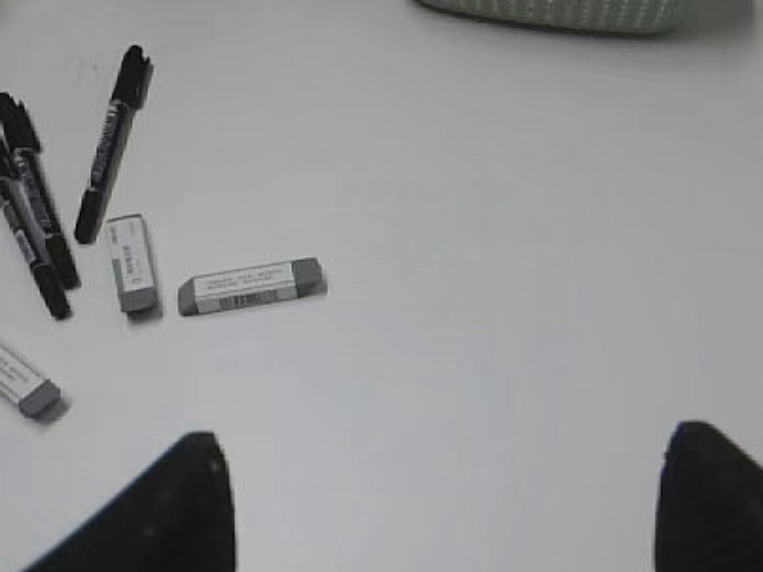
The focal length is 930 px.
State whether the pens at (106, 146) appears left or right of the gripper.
left

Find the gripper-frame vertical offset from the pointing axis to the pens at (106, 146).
4.4 cm down

